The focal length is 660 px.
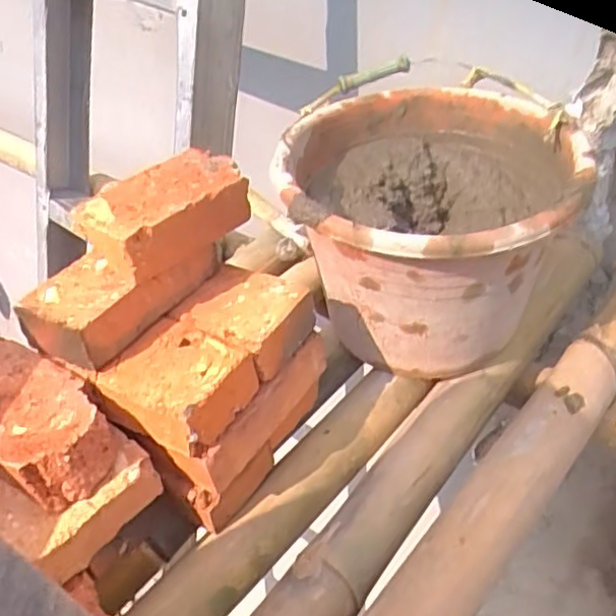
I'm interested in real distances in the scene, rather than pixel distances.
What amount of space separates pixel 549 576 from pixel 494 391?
713mm

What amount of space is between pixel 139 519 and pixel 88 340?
0.492 ft

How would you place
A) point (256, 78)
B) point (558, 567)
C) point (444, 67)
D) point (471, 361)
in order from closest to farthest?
point (471, 361), point (444, 67), point (256, 78), point (558, 567)

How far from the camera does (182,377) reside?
1.533 feet

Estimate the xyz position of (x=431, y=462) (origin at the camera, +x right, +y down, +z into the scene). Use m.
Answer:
(0.108, 0.134, 0.573)

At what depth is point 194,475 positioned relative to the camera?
1.580ft

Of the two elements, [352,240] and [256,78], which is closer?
[352,240]

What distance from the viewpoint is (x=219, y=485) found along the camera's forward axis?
48.6 centimetres

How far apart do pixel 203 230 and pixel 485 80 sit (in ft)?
1.144

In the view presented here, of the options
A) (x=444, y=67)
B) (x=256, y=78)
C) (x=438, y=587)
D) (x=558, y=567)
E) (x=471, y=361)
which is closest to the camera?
(x=438, y=587)

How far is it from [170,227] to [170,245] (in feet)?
0.048

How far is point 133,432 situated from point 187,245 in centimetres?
14.7

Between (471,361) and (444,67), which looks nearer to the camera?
(471,361)

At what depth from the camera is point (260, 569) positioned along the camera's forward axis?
1.689 feet

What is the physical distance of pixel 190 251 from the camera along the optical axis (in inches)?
20.24

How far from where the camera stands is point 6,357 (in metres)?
0.494

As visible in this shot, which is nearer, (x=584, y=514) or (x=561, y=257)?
(x=561, y=257)

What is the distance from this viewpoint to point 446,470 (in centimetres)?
58.2

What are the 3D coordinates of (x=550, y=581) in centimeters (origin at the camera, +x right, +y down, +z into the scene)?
(43.1, 48.7, 116.5)

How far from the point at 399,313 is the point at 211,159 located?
202 mm

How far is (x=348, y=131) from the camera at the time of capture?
0.670 meters

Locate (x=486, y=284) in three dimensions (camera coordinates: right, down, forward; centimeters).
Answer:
(14.2, -1.9, 52.1)

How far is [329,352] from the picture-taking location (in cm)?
66.8
